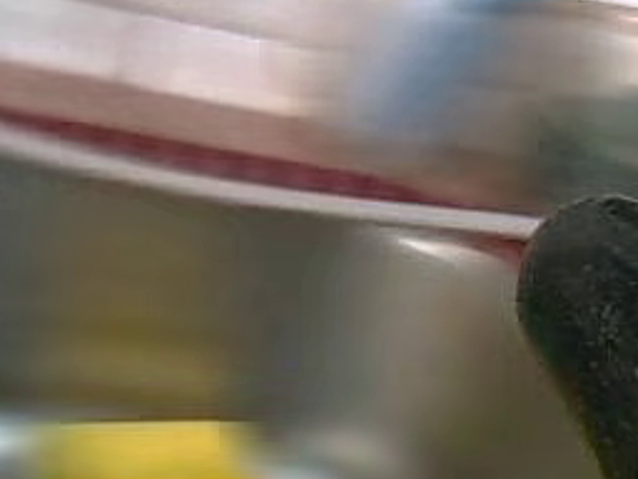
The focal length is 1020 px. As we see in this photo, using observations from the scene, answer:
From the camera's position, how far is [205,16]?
0.475 meters

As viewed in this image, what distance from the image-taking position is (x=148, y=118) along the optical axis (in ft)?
1.485

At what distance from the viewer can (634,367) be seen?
0.298 ft

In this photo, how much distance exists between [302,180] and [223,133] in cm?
4.8

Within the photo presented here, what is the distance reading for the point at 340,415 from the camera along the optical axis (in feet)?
1.538

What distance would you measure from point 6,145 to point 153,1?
11.7cm

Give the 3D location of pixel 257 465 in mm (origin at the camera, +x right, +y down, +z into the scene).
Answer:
(-29, 102, 467)

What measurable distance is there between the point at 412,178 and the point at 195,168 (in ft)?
0.342

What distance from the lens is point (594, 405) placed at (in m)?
0.098

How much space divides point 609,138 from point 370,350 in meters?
0.133

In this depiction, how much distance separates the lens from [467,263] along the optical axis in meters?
0.439

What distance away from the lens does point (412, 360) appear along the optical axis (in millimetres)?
452

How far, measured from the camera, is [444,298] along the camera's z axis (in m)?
0.443

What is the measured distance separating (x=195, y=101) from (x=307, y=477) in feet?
0.606

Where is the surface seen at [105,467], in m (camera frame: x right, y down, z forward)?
(-0.090, 0.096, 0.424)

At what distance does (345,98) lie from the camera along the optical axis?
0.451 meters

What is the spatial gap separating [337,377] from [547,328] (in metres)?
0.361

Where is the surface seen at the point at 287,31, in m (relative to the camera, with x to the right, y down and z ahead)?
(-0.016, -0.101, 0.487)
